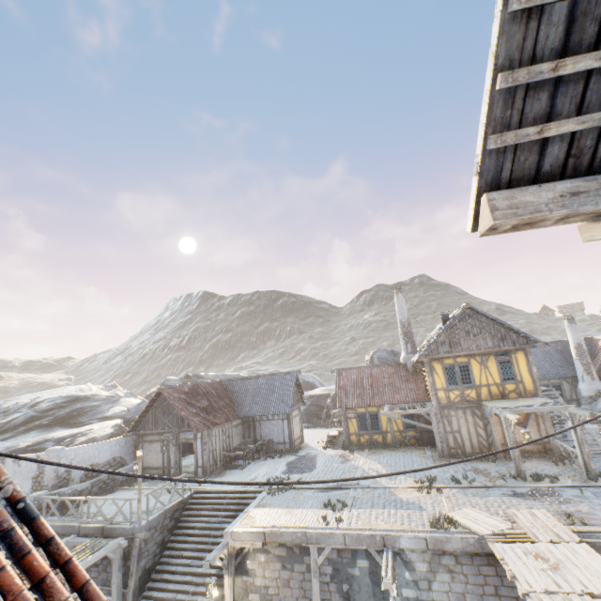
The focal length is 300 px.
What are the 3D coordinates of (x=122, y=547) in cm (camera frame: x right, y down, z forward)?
(-761, 1058, 1284)

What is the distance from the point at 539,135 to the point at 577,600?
10448 mm

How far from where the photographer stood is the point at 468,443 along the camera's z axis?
1784cm

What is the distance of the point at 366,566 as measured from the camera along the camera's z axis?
10805 millimetres

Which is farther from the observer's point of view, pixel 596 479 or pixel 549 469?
pixel 549 469

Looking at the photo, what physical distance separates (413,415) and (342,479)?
2128cm

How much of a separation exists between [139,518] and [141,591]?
2.90 metres

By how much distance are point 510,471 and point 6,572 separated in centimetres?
1925

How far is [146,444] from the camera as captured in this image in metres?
21.3

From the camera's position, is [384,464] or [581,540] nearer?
[581,540]

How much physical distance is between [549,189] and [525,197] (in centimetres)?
18

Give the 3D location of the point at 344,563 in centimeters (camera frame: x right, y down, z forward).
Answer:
(160, 967, 1103)

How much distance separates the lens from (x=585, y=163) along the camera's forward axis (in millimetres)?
2160

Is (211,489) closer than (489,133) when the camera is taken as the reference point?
No

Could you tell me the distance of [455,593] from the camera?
9852 millimetres

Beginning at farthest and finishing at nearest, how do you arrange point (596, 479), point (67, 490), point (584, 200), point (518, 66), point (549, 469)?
1. point (67, 490)
2. point (549, 469)
3. point (596, 479)
4. point (584, 200)
5. point (518, 66)

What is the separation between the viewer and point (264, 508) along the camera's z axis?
14.1m

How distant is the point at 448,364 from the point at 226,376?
32.7 meters

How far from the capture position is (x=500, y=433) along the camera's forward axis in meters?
17.5

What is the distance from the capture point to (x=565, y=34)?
181 cm

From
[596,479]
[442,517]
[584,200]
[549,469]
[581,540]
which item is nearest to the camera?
[584,200]

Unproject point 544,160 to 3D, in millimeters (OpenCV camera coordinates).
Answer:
(1742, -1004, 2148)

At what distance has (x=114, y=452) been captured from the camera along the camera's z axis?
20.4 meters
